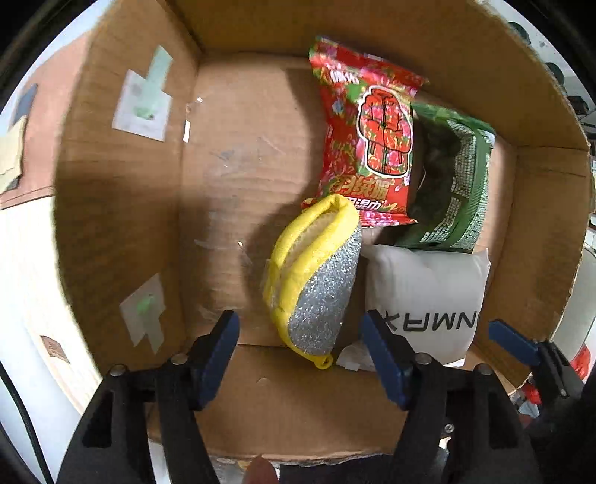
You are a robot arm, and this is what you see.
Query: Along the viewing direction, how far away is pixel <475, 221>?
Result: around 4.8 inches
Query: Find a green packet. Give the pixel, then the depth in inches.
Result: <458, 186>, 4.6 inches
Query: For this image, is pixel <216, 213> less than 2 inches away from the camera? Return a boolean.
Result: false
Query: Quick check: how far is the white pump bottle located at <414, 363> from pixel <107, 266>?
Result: I can't see the white pump bottle here.
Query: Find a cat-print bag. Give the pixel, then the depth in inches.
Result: I can't tell, because I don't see any cat-print bag.
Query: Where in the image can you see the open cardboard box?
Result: <123, 193>
